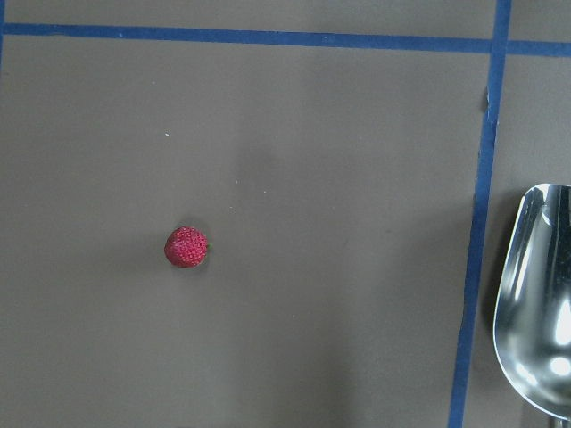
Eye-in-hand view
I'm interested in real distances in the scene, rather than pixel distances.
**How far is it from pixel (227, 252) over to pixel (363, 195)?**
about 11.3 cm

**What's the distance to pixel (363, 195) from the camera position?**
about 30.5 cm

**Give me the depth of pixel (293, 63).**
about 30.9 cm

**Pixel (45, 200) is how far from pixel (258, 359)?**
about 21.9 cm

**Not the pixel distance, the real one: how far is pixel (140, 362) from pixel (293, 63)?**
about 26.6 cm

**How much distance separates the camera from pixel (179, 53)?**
about 32.2 cm

